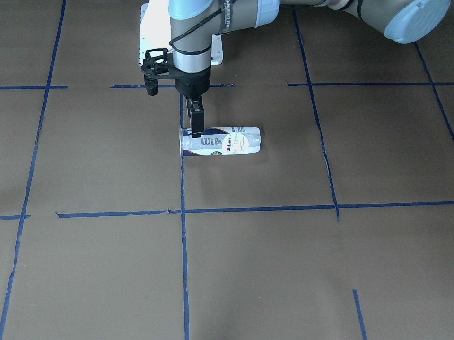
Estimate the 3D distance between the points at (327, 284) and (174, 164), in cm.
48.7
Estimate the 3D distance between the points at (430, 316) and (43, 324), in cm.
87.6
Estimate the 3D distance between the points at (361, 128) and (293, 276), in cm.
48.9
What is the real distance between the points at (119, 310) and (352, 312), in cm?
52.9
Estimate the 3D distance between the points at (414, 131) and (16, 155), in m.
1.13
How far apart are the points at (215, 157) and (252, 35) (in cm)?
48.1
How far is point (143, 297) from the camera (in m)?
0.75
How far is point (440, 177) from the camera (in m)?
0.91
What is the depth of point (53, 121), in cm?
92.3
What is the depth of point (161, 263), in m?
0.78
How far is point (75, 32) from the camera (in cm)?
106.5
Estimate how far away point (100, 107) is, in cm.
95.5
